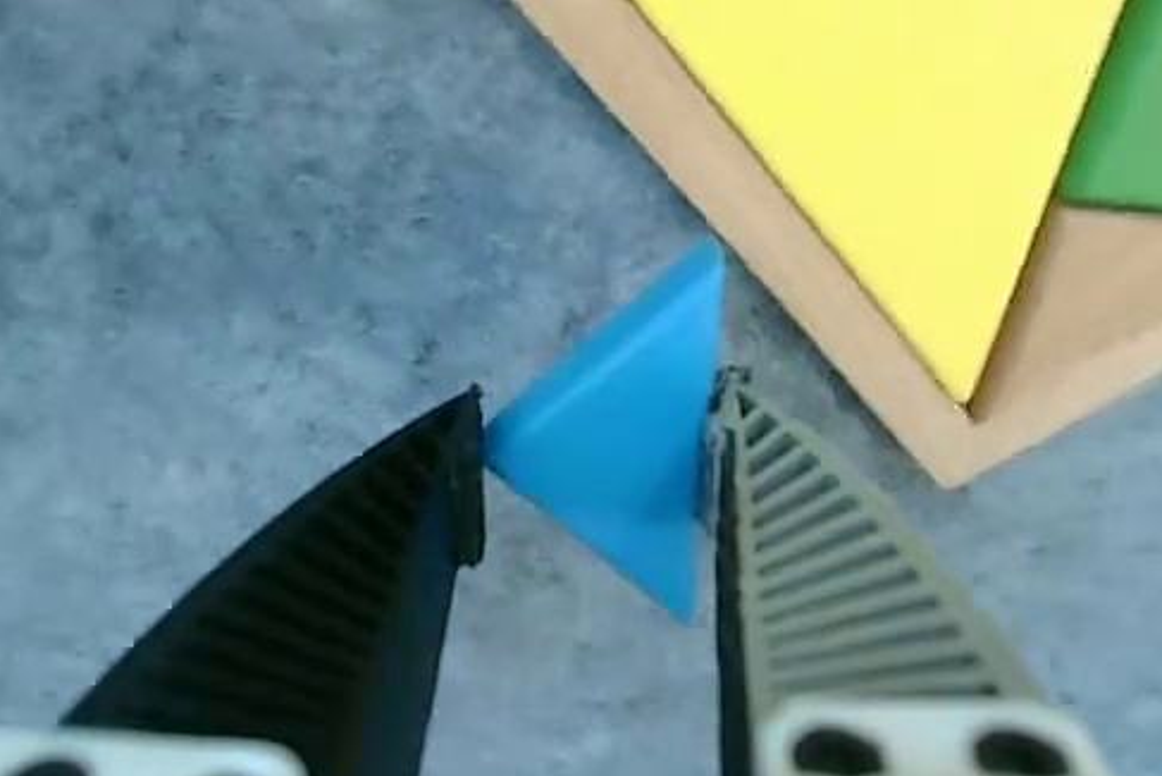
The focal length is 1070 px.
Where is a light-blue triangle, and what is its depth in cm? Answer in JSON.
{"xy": [614, 457], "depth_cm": 12.6}
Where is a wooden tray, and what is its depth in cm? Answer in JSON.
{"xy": [674, 106], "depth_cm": 12.5}
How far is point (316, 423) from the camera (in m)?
0.16
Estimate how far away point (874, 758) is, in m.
0.07
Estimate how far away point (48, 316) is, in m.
0.15
